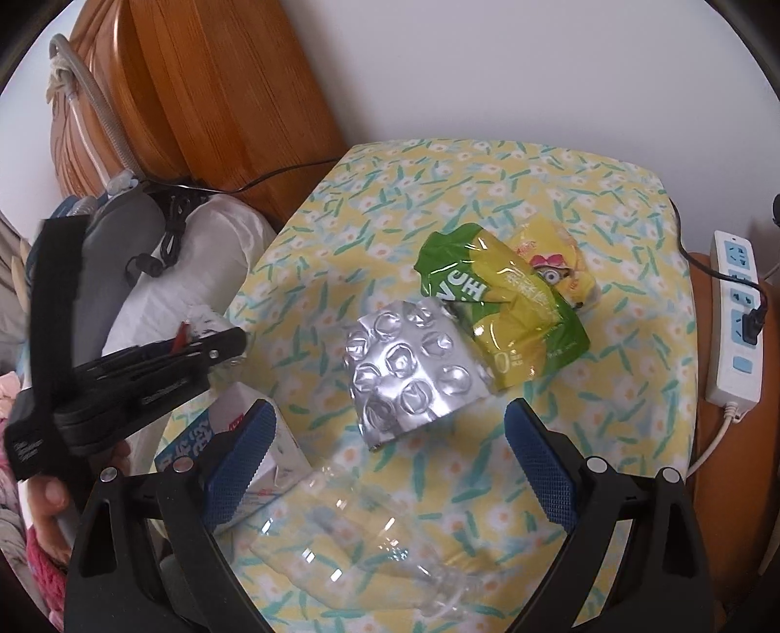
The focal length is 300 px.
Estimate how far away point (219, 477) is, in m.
0.065
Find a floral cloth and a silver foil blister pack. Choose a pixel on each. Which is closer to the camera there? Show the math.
Floral cloth: pixel (345, 253), depth ~ 24.8 cm
Silver foil blister pack: pixel (413, 365), depth ~ 15.0 cm
Comparison: 15.0 < 24.8
Answer: silver foil blister pack
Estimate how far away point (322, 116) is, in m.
0.328
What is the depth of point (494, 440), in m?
0.149
